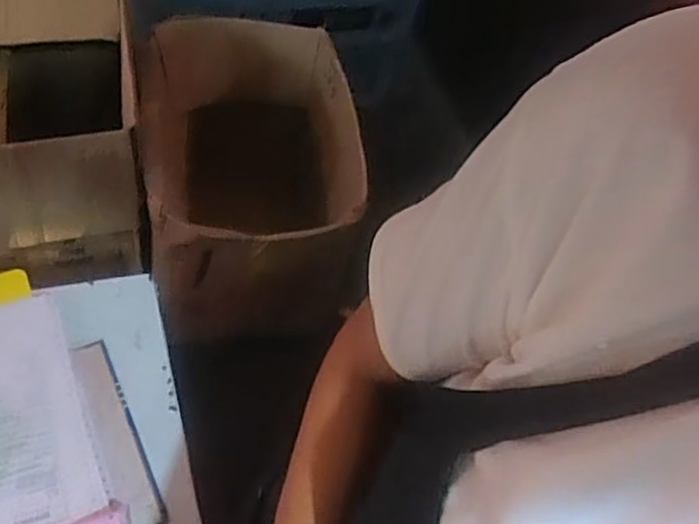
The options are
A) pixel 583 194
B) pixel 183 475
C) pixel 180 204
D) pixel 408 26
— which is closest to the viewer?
pixel 583 194

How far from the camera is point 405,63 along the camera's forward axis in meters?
1.773

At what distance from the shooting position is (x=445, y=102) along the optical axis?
6.064 ft

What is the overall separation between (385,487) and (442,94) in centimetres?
161.1

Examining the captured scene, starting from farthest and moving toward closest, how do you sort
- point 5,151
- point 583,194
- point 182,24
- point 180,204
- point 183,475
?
point 182,24 → point 180,204 → point 5,151 → point 183,475 → point 583,194

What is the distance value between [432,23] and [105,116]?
85.0 cm

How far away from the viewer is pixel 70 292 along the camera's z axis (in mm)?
740

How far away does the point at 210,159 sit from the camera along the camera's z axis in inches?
56.03

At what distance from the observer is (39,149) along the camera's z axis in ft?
3.288

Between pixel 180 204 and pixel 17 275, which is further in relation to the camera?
pixel 180 204

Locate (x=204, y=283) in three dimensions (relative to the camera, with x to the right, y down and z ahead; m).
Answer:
(-0.284, 0.043, 1.259)

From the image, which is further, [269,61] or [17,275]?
[269,61]

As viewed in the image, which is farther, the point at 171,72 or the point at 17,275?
the point at 171,72

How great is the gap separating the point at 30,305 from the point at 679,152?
69.0 centimetres

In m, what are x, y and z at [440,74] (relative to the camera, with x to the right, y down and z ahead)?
(0.232, -0.498, 1.799)

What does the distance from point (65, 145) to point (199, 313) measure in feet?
1.554

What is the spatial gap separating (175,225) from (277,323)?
0.400 meters

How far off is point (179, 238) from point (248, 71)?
0.507 meters

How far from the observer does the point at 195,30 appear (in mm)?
1355

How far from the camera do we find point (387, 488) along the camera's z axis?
0.342m

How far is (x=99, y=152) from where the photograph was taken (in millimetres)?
1051

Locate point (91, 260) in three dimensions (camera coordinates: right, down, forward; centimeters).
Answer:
(-53.0, -0.2, 128.3)

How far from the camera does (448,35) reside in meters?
1.722
